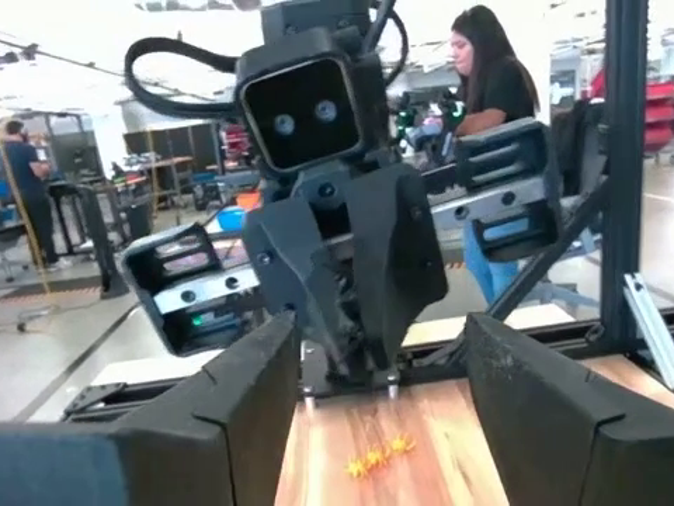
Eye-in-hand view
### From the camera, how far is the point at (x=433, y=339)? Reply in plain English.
68.5 cm or so.

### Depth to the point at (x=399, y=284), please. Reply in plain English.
The point at (x=399, y=284) sits about 17.4 cm away.

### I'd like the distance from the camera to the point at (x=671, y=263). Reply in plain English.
284.0 cm from the camera.

